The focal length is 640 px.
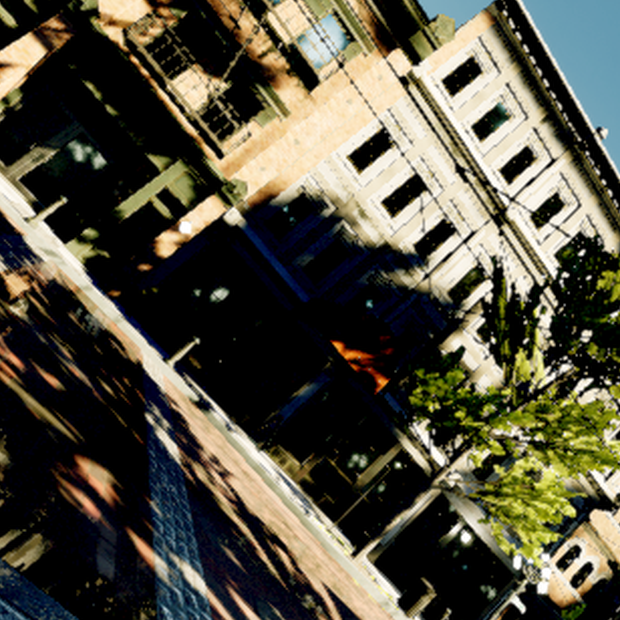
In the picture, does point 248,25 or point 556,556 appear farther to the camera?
point 556,556

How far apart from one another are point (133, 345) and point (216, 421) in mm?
2448

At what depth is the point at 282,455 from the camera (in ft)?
61.6

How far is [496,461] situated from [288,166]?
1126 cm

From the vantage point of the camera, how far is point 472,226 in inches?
761

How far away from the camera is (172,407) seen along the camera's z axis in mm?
11930

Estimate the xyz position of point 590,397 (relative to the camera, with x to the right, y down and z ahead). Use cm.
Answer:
(964, 299, 2065)

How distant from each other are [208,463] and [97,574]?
6380 mm

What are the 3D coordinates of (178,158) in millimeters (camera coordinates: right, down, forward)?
(-3053, -3726, 16671)

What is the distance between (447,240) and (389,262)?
206cm

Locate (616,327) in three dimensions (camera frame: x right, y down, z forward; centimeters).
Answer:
(720, 40, 1404)

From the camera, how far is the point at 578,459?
15.8 meters

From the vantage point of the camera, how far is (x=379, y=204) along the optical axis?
61.2 ft

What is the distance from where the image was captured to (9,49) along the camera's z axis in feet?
51.0

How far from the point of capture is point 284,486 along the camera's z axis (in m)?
15.9

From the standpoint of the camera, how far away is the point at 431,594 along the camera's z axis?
607 inches

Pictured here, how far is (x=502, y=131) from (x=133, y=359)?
1313cm

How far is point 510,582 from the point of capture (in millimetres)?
20687

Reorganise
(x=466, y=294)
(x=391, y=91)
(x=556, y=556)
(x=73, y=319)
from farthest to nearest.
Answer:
(x=556, y=556) > (x=466, y=294) > (x=391, y=91) > (x=73, y=319)

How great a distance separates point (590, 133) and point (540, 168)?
190 centimetres

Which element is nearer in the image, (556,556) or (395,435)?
(395,435)

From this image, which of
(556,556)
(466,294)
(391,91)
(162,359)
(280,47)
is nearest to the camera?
(162,359)

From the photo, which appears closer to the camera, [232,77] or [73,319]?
[73,319]
